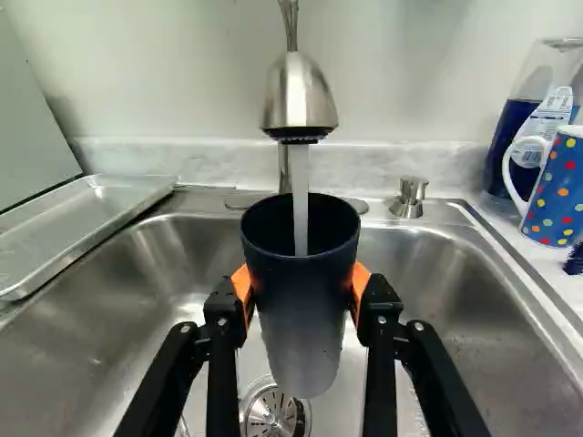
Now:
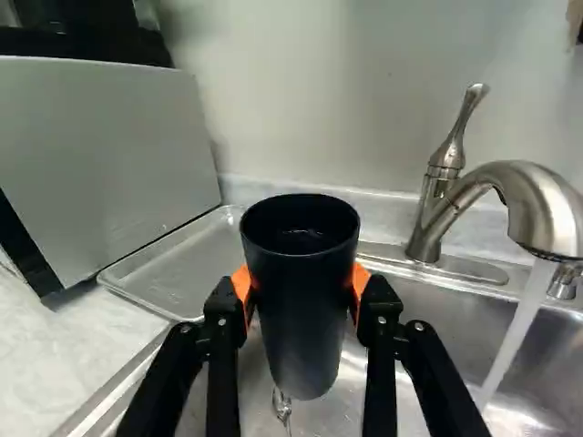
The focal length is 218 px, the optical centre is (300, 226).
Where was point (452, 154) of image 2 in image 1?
hidden
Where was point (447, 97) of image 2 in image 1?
[296, 26]
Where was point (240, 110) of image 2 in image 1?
[78, 54]
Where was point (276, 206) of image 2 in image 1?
moved
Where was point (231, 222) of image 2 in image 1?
[100, 193]
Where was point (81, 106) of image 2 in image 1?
out of view
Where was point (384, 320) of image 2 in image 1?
on the gripper
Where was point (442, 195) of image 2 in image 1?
hidden
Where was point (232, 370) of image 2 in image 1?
on the gripper
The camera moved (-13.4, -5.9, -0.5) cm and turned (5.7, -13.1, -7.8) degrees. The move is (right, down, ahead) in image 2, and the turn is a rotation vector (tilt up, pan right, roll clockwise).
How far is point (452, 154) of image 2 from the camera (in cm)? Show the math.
In image 1: hidden, so can't triangulate
Depth ≈ 30.3 cm
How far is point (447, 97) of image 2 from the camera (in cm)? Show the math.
In image 1: (296, 26)
Lens distortion: small
Corrected for the turn = (296, 26) rotated by (-5.7, 13.1, 7.8) degrees = (370, 61)
Disparity in x = 370 − 447 = -77 px
Pixels from centre = 370 − 300 = 70 px
Depth = (focal length × move right − pixels from centre × move ahead) / disparity = (218 × (-13.4) − 70 × (-0.5)) / (-77) = (-2921.2 − (-35)) / (-77) = -2886.2 / (-77) = 37.5 cm
